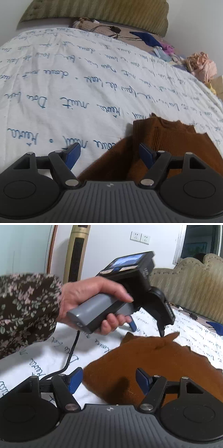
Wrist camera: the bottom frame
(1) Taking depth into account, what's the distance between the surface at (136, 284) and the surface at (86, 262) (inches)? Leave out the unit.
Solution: 39.2
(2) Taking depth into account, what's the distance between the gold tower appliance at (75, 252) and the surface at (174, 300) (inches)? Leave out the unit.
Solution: 38.2
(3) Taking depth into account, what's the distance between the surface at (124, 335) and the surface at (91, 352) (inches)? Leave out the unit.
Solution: 4.5
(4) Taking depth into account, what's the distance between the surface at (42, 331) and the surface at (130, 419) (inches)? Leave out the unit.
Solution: 6.5
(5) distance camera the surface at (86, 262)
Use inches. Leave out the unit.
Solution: 38.0
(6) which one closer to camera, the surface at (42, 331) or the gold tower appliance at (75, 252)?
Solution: surface at (42, 331)
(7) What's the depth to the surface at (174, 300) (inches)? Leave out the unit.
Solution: 43.7
